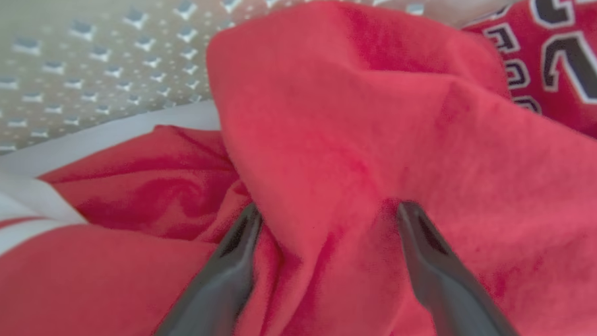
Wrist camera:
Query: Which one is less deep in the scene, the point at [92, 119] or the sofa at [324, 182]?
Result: I can't see the sofa here.
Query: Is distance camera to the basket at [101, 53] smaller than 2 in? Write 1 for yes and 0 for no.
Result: 0
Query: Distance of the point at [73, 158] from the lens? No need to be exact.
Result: Along the camera's viewing axis, the point at [73, 158] is 5 in out.
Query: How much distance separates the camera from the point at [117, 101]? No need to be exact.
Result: The point at [117, 101] sits 5 in from the camera.
